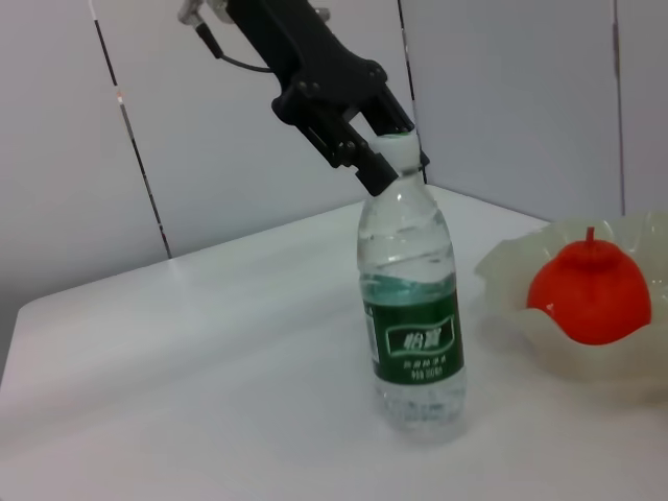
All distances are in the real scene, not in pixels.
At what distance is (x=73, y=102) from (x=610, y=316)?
0.678m

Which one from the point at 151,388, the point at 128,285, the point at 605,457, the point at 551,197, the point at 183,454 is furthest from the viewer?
the point at 128,285

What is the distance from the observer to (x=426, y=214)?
0.383m

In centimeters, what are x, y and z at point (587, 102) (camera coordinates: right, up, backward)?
(24.4, 14.8, -63.2)

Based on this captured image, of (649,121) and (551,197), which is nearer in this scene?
(649,121)

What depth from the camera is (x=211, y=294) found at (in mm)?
736

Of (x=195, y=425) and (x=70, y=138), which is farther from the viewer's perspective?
(x=70, y=138)

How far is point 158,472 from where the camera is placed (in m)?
0.442

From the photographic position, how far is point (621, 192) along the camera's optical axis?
0.628 metres

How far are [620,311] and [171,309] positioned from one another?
1.553 feet

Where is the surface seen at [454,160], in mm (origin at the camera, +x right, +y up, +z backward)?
(163, 132, -908)

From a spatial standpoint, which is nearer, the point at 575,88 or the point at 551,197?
the point at 575,88

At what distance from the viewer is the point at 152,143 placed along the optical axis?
2.802 ft

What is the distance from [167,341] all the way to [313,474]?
11.22 inches

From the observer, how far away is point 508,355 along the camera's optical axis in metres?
0.496

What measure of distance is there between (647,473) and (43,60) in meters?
0.770

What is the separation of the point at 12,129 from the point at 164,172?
188 mm

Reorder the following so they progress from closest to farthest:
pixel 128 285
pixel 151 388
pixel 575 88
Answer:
pixel 151 388 < pixel 575 88 < pixel 128 285

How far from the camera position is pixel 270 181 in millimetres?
927

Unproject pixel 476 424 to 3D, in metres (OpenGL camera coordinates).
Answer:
(0.090, -0.115, -0.424)

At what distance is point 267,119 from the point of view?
35.37 inches

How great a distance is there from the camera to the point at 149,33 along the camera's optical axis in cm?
81.3

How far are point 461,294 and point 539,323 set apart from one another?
0.605ft
